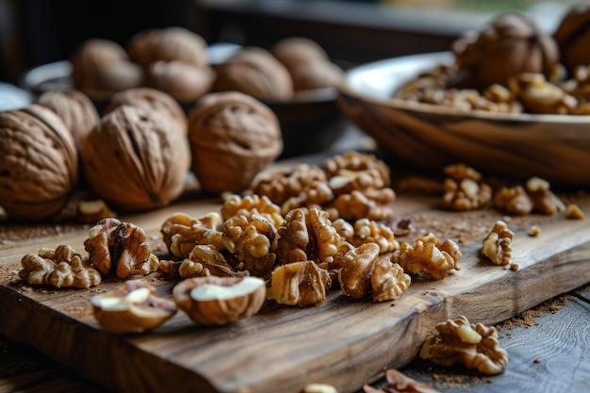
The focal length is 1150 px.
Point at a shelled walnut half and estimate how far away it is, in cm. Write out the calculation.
Position in the image: (466, 347)
Endpoints: (426, 338), (507, 355)
Size in the image = √((507 − 426)² + (355 − 338)²) = 83 px
True size ≈ 2.5 cm
Depth = focal length × true size ÷ size in the image = 1150 × 2.5 ÷ 83 = 34.6 cm
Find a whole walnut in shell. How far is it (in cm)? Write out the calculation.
Position in the image: (136, 159)
Endpoints: (88, 136), (184, 183)
Size in the image = √((184 − 88)² + (183 − 136)²) = 107 px
True size ≈ 4.1 cm
Depth = focal length × true size ÷ size in the image = 1150 × 4.1 ÷ 107 = 44.1 cm
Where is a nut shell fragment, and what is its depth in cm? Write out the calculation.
Position in the image: (220, 298)
Endpoints: (174, 300), (265, 296)
Size in the image = √((265 − 174)² + (300 − 296)²) = 91 px
True size ≈ 2.6 cm
Depth = focal length × true size ÷ size in the image = 1150 × 2.6 ÷ 91 = 32.9 cm
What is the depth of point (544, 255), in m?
0.399
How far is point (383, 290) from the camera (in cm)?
35.9
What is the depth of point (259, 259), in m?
0.377
